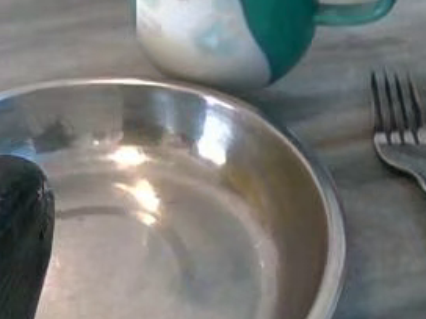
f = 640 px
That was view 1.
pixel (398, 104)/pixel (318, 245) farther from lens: Pixel (398, 104)
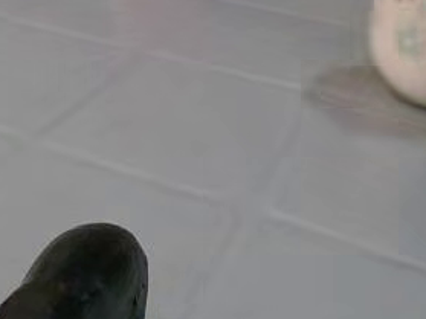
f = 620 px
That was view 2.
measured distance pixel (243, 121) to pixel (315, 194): 6.5 centimetres
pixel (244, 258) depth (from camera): 20.3 centimetres
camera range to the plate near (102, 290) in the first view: 20.2 centimetres
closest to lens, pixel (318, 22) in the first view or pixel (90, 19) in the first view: Pixel (318, 22) in the first view
